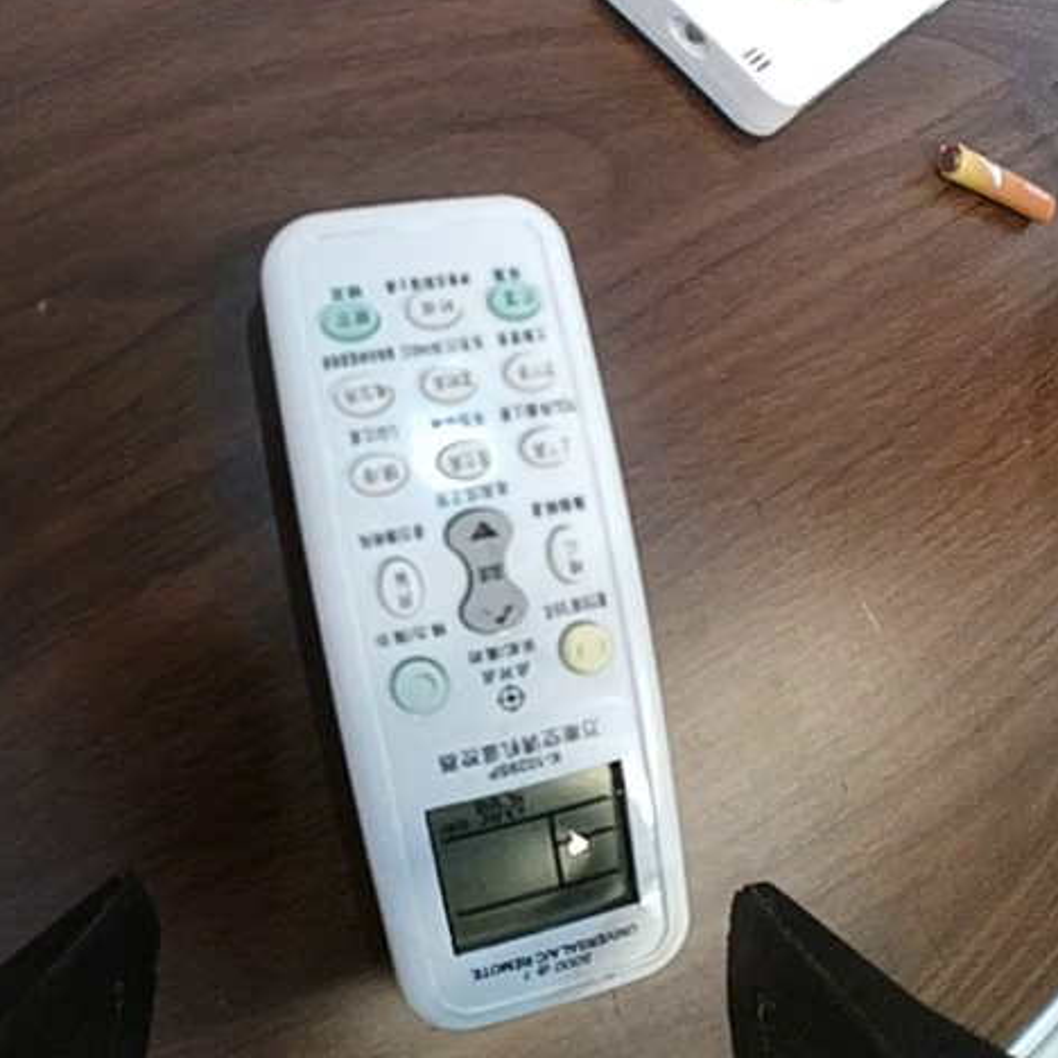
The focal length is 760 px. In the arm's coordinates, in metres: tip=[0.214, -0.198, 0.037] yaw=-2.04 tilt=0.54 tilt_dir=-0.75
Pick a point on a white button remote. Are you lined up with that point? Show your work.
White button remote: at (471, 627)
Where the gripper would land: (429, 903)
Offset right in the picture ≈ 0.006 m
Offset up in the picture ≈ 0.042 m
Picture right, in the arm's axes = (cos(yaw), sin(yaw)) = (cos(-2.04), sin(-2.04)) = (-0.452, -0.892)
Picture up, in the arm's axes = (-sin(yaw), cos(yaw)) = (0.892, -0.452)
Move = offset right × picture right + offset up × picture up = 0.006 × (-0.452, -0.892) + 0.042 × (0.892, -0.452) = (0.035, -0.024) m
Goal = tip + move = (0.214, -0.198) + (0.035, -0.024) = (0.249, -0.222) m
Distance to move = √(0.035² + (-0.024)²) = 0.042 m
Lined up (within 0.02 m)? 0.042 ≥ 0.02, so no
